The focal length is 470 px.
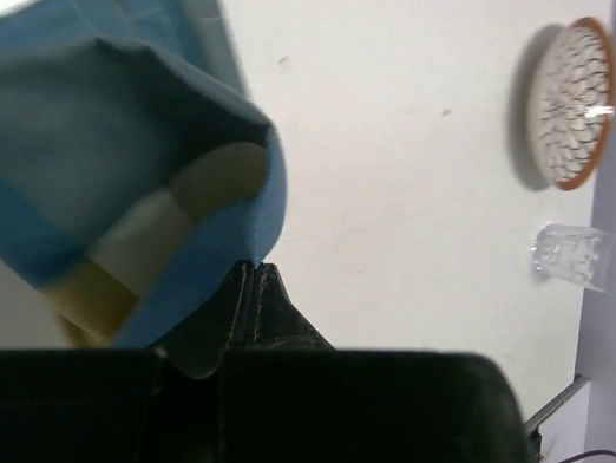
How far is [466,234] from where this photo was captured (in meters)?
0.54

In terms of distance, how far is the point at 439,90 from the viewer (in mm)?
461

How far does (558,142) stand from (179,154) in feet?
1.79

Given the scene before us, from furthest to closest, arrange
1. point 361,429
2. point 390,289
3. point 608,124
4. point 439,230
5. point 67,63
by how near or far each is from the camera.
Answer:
point 608,124 > point 439,230 > point 390,289 > point 67,63 > point 361,429

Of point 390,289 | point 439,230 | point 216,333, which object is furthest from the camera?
point 439,230

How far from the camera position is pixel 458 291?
552mm

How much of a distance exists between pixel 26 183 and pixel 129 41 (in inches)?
3.70

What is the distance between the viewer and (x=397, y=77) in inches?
16.54

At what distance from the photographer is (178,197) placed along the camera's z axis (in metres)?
0.26

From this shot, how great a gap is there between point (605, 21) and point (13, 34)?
75.1 centimetres

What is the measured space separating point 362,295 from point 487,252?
21.6 cm

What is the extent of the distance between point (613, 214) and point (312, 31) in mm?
662

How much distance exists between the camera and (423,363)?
0.04 m

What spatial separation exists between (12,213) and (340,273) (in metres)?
0.27

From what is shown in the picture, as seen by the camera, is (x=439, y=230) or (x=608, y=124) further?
(x=608, y=124)

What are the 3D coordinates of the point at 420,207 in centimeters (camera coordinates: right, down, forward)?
(11.3, -2.5, 47.6)

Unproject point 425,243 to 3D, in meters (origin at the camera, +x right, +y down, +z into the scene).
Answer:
(0.122, 0.013, 0.493)

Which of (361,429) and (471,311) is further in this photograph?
(471,311)

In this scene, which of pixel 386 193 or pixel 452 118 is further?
pixel 452 118

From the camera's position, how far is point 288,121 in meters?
0.35

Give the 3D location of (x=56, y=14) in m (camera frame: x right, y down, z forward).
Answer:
(-0.136, -0.117, 0.236)

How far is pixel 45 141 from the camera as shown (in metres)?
0.23

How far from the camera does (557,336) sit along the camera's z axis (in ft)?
2.52
